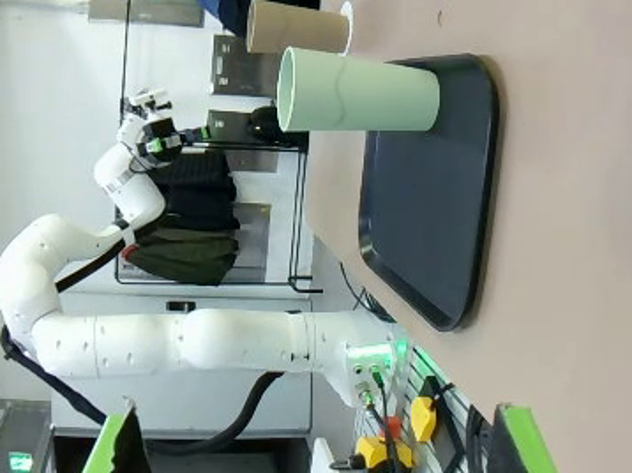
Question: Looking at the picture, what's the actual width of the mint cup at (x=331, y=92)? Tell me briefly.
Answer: Looks like 7.2cm.

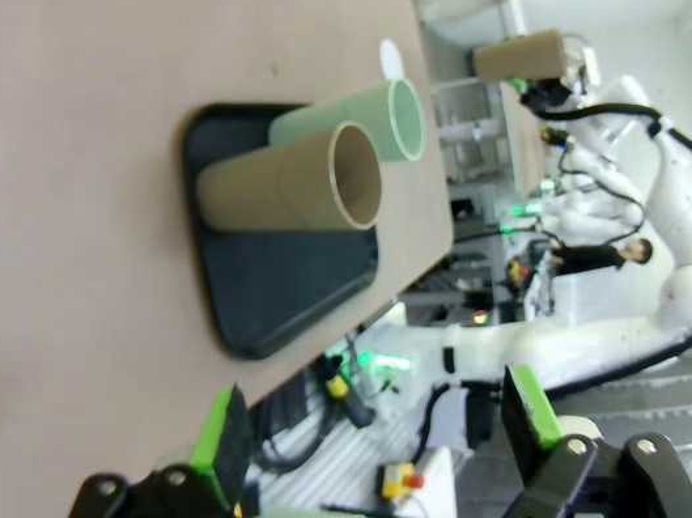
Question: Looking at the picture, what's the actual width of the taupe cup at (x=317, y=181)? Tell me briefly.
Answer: Looks like 7.2cm.

